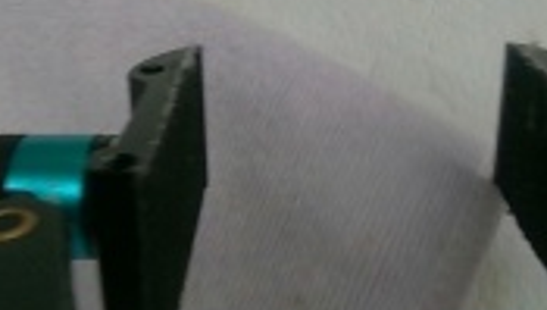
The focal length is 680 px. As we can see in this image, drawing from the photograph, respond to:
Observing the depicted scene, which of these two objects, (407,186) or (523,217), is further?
(407,186)

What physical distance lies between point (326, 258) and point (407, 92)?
0.037m

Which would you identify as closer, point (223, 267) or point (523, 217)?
point (523, 217)

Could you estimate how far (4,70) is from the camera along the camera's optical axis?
14.2 centimetres

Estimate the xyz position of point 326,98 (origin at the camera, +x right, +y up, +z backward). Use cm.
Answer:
(1.1, 1.1, -13.5)

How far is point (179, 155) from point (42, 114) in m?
0.063

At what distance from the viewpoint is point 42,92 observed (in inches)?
5.49

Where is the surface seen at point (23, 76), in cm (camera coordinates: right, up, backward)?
(-5.2, 1.6, -14.1)

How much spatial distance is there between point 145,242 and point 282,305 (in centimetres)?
5.5

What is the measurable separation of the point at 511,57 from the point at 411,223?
0.039 m

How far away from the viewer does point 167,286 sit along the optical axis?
3.13 inches

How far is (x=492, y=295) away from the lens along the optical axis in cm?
12.0

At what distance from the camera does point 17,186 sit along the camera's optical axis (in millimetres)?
79

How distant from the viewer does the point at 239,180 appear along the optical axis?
125 millimetres

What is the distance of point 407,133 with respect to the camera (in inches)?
5.17

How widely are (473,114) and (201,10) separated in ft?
0.198

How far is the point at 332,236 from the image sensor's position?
0.411ft

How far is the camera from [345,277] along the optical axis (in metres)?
0.123

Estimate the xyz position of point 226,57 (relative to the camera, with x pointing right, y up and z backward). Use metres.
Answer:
(-0.010, 0.020, -0.140)
